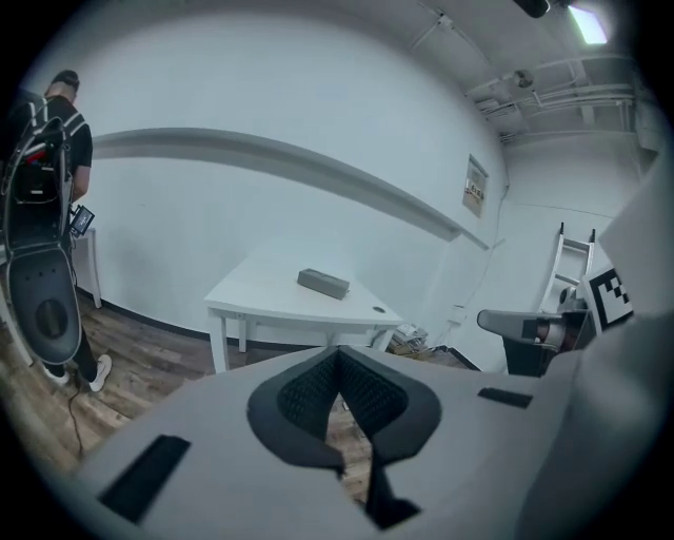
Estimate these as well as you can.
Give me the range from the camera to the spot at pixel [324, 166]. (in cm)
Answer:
approximately 97.6 cm
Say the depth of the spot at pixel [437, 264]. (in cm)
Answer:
approximately 153.7 cm
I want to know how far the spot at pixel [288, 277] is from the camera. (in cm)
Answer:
approximately 85.6 cm
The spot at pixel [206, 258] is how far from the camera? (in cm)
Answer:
approximately 92.4 cm
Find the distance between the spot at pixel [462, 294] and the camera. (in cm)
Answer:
approximately 164.9 cm
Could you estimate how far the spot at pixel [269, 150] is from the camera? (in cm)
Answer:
approximately 84.9 cm
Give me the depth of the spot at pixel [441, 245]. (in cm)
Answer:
approximately 148.3 cm
